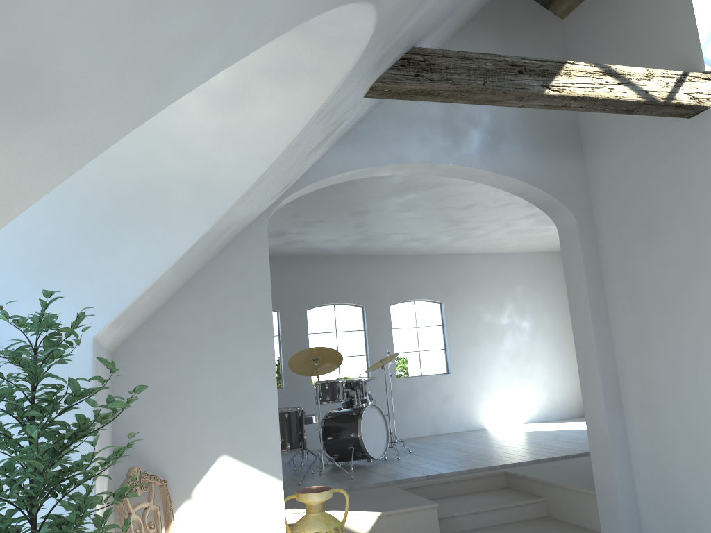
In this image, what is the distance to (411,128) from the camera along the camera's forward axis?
15.7ft

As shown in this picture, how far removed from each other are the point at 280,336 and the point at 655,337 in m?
5.90

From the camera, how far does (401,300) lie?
1008 centimetres

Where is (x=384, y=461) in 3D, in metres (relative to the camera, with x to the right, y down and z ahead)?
(0.35, 2.34, 7.39)

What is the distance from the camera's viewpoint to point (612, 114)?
4908mm

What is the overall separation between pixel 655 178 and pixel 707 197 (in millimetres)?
477

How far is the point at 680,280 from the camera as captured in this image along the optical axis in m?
4.31

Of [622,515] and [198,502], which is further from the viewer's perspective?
[622,515]

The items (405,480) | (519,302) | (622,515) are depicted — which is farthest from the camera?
(519,302)

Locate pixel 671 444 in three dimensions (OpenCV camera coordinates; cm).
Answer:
(227, 128, 443)

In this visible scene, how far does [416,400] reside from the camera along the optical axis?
9.83 meters

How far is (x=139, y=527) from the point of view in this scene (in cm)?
339

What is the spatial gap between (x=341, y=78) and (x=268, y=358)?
7.23 ft

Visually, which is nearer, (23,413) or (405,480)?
(23,413)

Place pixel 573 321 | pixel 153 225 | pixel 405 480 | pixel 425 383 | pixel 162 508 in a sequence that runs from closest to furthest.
1. pixel 153 225
2. pixel 162 508
3. pixel 573 321
4. pixel 405 480
5. pixel 425 383

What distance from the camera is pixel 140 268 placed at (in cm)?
280

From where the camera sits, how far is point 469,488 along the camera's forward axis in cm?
609

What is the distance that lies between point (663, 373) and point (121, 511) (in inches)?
146

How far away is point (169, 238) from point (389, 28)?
134cm

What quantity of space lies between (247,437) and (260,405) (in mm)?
214

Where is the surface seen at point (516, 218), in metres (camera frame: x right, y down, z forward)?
(2.19, -0.64, 8.35)

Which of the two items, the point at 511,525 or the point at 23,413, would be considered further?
the point at 511,525

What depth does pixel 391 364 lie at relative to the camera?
9404mm
